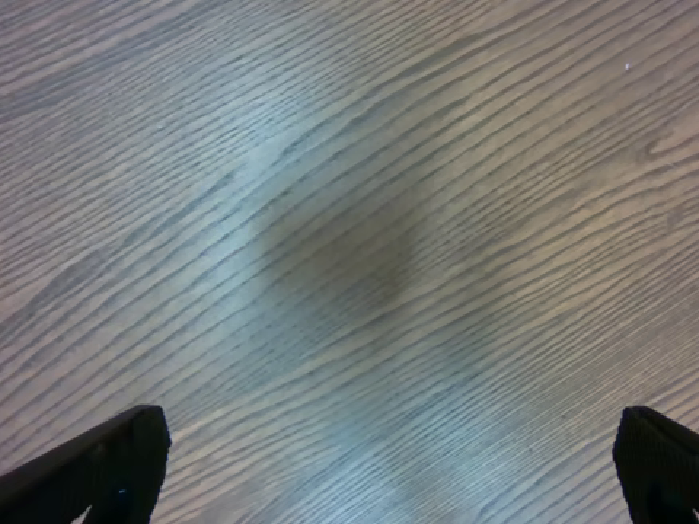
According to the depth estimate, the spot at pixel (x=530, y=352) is 12.4 inches from the camera.
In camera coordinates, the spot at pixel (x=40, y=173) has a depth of 10.9 inches.
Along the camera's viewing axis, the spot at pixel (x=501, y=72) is 11.2 inches out.
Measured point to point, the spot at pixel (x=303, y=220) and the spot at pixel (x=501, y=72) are 6.0 inches apart.
